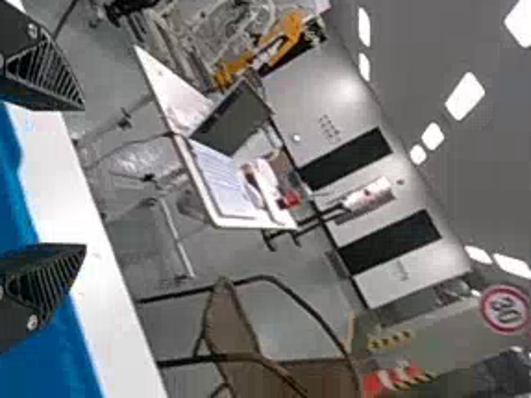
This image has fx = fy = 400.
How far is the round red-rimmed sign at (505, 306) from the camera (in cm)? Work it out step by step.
Real span ≈ 45.4 cm
Edges: (505, 286), (505, 332)
Span in pixels = 332 - 286 = 46 px
Depth = focal length * real span / span in pixels = 400 * 45.4 / 46 = 394.8 cm
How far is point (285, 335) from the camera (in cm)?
373.4
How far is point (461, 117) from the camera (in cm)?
517.3
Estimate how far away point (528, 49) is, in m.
3.201
